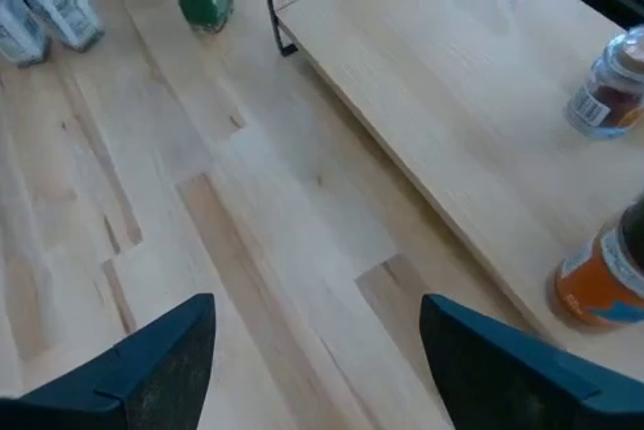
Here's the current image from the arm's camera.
[request] How much do the fingers need to go left or right to get in line with the cork-topped jar at pixel 638,66, in meters? Return JSON. Use signs: + is right.
[reply] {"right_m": 0.190}
[request] Along the gripper's forward direction, how far do the fingertips have left to the cork-topped jar at pixel 638,66, in meters? Return JSON.
[reply] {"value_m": 0.161}
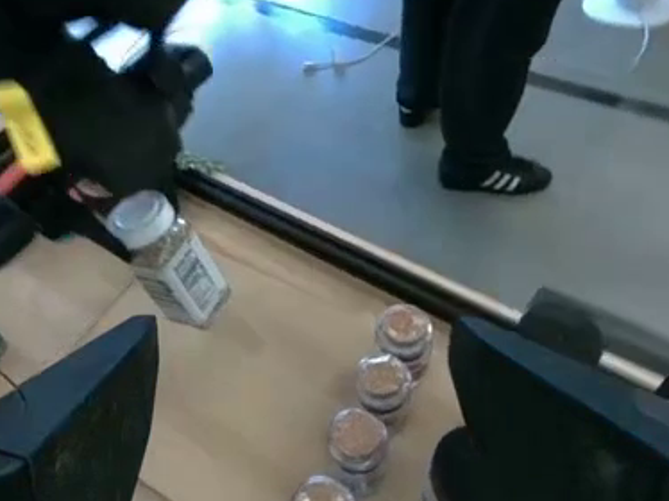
[request] How much do the fingers need to go left or right to get in line with the jar at pixel 176,267, in meters? Return JSON. Use signs: + is right.
[reply] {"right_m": -0.064}
[request] Along the gripper's forward direction, how far do the fingertips have left to the white lid at pixel 140,220, in meters? Return JSON.
[reply] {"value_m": 0.260}
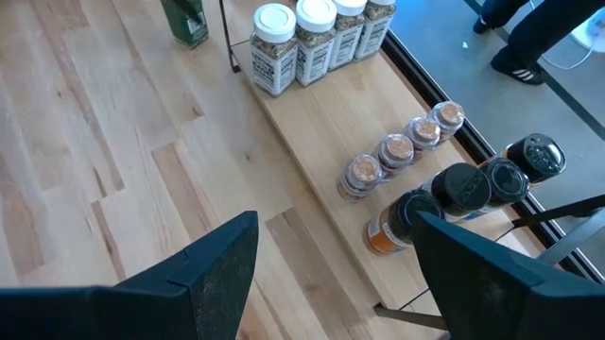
[request] How much do the fingers need to go left or right to get in line with the cap at pixel 274,15, in meters? Return JSON. Positive means right.
[reply] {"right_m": -0.047}
[request] Along the gripper's forward direction, how far do the fingertips have left to the shelf board at pixel 335,116, in meters? Return JSON.
[reply] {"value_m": 0.314}
